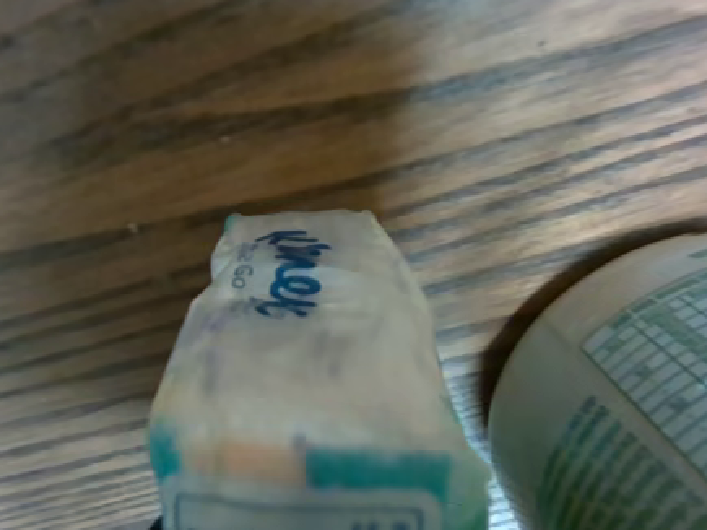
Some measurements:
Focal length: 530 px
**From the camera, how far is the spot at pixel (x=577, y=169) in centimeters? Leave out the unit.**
8.3

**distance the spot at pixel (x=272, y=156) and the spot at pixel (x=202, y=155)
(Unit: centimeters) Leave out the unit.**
1.0

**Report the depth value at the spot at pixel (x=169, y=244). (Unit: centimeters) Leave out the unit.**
7.8

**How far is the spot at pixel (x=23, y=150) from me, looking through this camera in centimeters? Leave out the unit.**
7.0

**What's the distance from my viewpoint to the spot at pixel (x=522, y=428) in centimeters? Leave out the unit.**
8.3

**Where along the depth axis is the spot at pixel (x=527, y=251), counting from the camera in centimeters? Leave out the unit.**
8.8

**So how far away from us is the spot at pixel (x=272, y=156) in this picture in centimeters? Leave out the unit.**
7.5

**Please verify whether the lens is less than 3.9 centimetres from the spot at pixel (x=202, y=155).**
No

